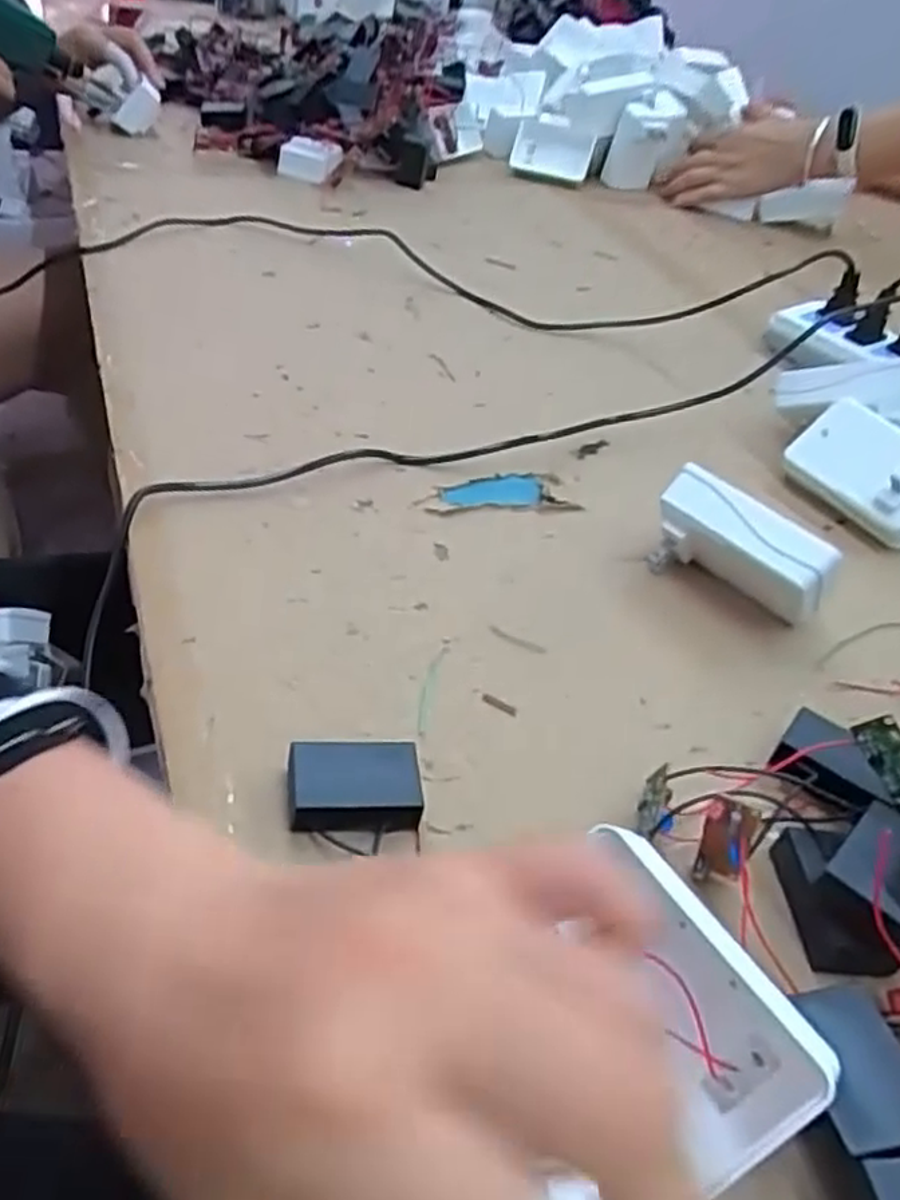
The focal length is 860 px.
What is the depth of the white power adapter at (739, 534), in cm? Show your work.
Edges: (660, 497), (823, 594)
Real span ~ 9.6 cm
Apparent span = sqrt((823 - 660)**2 + (594 - 497)**2) = 190 px
Distance = focal length * real span / apparent span = 860 * 9.6 / 190 = 43.5 cm
